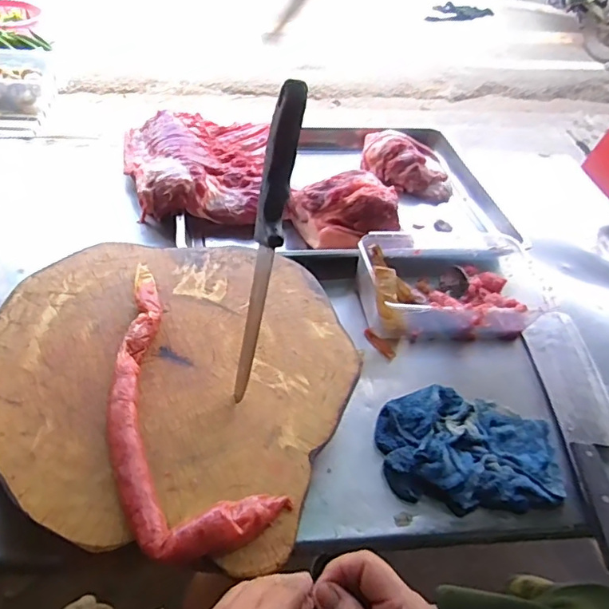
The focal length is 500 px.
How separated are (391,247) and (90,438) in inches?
20.83

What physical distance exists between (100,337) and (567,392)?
61.7 cm

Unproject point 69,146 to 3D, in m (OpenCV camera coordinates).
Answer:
(-0.471, -0.317, 0.907)

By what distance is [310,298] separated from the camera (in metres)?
0.65

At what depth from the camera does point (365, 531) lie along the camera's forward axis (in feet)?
1.87

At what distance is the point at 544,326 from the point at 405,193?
13.32 inches

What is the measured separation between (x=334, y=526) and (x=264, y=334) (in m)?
0.21

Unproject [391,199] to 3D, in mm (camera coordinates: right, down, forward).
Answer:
(132, -175, 831)

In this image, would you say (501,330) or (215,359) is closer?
(215,359)

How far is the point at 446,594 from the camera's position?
34.69 inches

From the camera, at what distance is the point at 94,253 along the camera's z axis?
61.6 centimetres

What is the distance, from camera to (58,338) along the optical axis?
1.719 feet

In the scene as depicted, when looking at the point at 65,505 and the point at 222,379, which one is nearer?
the point at 65,505

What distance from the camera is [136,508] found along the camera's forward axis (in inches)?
16.40

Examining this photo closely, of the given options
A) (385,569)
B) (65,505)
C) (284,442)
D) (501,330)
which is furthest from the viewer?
(501,330)

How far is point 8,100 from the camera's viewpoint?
0.95 meters

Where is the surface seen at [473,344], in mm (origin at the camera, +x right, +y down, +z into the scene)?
(235, 51, 783)

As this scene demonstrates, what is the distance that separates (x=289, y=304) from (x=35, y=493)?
346 millimetres

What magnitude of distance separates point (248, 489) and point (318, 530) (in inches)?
5.02

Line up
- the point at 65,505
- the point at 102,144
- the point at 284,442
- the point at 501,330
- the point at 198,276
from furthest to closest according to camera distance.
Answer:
the point at 102,144
the point at 501,330
the point at 198,276
the point at 284,442
the point at 65,505

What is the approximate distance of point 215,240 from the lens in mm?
810

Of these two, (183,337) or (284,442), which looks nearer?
(284,442)

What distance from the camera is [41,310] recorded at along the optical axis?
541mm
